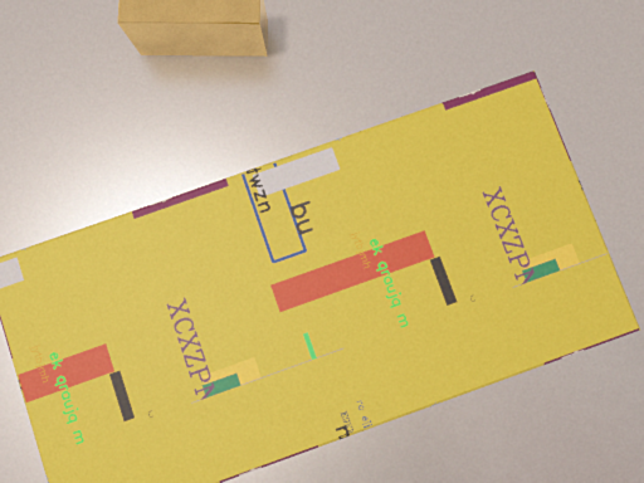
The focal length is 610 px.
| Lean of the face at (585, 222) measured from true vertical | 89° |
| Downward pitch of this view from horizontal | 84° |
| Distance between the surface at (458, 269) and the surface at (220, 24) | 0.274 m |
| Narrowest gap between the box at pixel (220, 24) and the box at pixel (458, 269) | 0.135 m |
